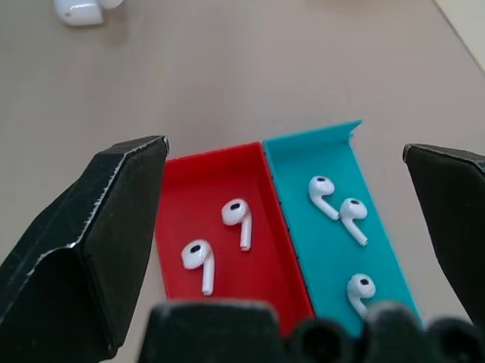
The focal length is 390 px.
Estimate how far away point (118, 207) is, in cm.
6.8
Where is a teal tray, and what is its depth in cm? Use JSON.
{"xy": [330, 158], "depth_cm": 26.7}
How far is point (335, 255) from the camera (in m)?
0.239
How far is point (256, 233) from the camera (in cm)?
23.6
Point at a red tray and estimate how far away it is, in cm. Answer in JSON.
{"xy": [184, 188], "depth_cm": 24.0}
